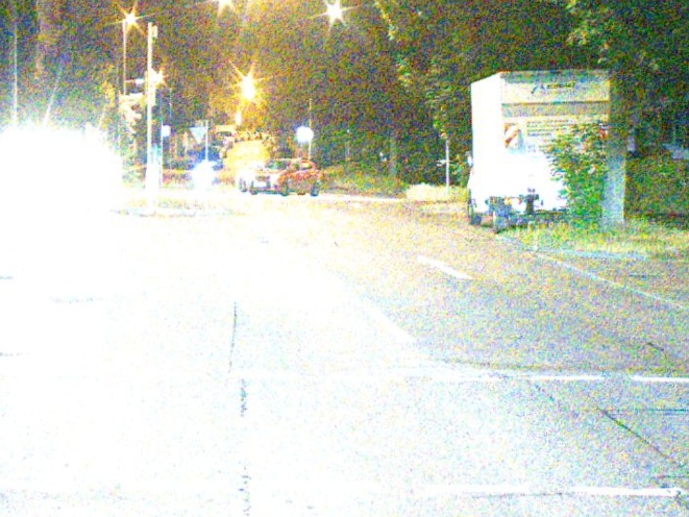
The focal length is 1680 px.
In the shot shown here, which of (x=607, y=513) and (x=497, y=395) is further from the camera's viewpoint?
(x=497, y=395)

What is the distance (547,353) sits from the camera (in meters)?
13.4

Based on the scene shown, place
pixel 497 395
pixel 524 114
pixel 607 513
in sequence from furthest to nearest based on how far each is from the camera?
pixel 524 114, pixel 497 395, pixel 607 513

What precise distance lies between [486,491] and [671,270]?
15.6 meters

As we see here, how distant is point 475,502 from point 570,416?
2712 millimetres

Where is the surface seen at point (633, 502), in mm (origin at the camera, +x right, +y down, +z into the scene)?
(1287, 1038, 7642)

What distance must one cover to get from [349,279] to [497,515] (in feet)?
43.7

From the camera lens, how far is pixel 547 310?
686 inches

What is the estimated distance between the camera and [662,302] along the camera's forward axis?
1848 centimetres

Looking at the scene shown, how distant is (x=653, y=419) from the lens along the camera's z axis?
1019cm

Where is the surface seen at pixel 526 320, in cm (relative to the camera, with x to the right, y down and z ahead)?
(175, 56, 1626)

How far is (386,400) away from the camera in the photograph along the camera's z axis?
10726 millimetres

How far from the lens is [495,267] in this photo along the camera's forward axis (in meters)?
23.9

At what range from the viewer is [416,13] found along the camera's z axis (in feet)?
151

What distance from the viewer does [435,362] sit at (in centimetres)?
1263

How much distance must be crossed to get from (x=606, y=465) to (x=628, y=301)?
10.1 m

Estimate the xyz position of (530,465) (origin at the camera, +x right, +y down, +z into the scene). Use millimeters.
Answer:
(925, 978, 8505)

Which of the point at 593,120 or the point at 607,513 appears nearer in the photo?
the point at 607,513

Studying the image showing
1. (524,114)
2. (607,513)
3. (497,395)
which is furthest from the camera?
(524,114)

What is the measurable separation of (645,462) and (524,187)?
23734mm

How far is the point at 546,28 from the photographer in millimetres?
43761

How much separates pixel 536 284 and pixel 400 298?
3.13 meters
